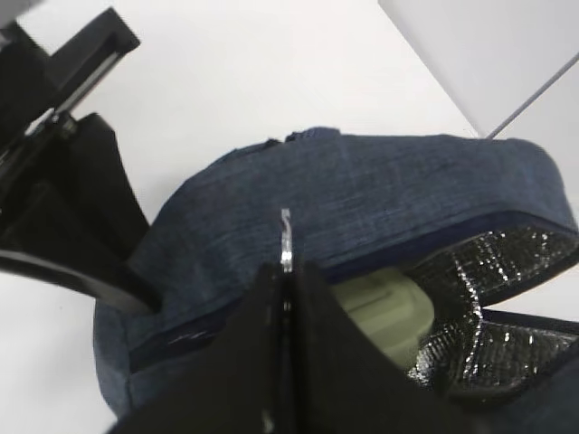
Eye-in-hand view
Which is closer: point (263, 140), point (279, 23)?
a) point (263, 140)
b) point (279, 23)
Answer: a) point (263, 140)
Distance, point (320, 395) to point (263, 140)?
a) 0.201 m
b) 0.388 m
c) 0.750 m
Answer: b) 0.388 m
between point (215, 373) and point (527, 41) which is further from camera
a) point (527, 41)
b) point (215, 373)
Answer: a) point (527, 41)
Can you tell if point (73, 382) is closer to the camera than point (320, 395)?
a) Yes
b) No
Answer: b) No
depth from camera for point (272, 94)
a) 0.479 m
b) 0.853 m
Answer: a) 0.479 m
